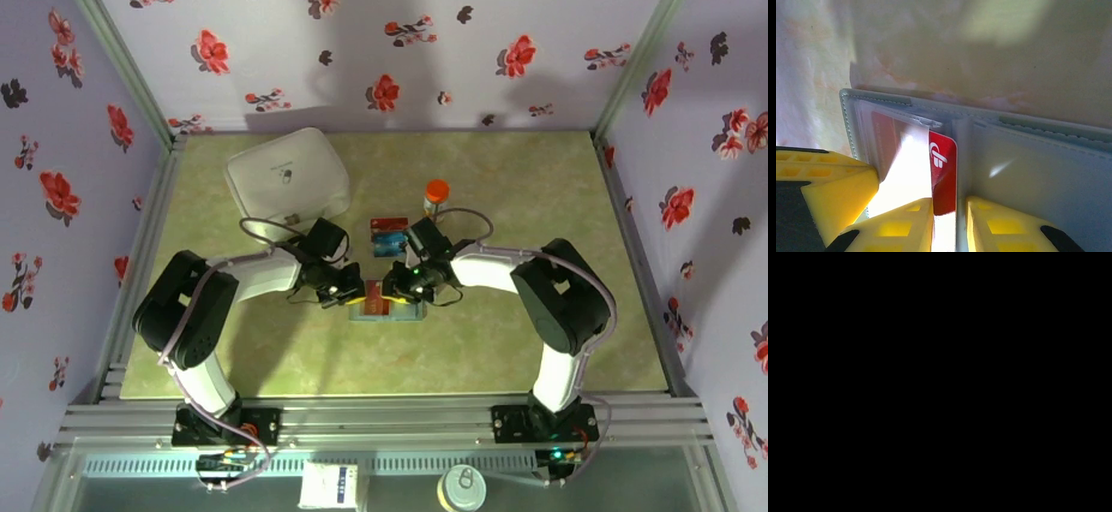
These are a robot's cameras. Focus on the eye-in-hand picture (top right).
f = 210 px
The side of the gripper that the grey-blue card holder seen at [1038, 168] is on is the right.
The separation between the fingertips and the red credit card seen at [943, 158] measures 1 in.
